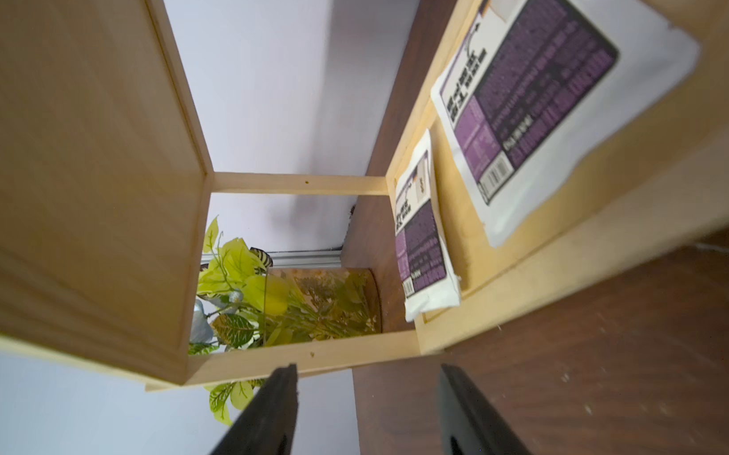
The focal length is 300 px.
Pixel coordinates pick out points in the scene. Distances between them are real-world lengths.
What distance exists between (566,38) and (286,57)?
33.0 cm

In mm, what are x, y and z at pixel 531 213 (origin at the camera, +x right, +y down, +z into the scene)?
(79, -7, 146)

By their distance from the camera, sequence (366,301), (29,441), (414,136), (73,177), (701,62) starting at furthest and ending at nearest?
(29,441)
(366,301)
(414,136)
(73,177)
(701,62)

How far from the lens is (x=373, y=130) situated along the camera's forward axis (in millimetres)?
500

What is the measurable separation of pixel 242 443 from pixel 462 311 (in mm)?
168

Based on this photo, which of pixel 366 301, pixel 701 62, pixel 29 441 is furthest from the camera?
pixel 29 441

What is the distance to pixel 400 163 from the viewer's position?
0.999 feet

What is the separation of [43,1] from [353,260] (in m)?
0.553

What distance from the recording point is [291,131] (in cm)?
48.4

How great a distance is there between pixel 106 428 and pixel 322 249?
56.4 cm

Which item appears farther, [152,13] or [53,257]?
[152,13]

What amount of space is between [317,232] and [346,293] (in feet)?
1.130

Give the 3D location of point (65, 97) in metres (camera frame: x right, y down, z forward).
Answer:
(-0.110, -0.045, 0.103)

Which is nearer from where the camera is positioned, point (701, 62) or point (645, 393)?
point (701, 62)

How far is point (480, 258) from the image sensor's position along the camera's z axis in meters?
0.185

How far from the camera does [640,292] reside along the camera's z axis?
0.123 m

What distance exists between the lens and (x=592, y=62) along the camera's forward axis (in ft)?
0.368

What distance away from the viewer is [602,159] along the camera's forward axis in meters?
0.113

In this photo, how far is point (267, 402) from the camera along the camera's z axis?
7.5 cm

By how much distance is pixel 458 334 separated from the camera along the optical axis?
0.207m

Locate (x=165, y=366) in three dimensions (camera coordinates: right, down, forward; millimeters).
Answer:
(-124, 81, 182)

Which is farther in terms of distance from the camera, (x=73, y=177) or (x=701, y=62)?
(x=73, y=177)

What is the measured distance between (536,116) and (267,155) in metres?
0.467
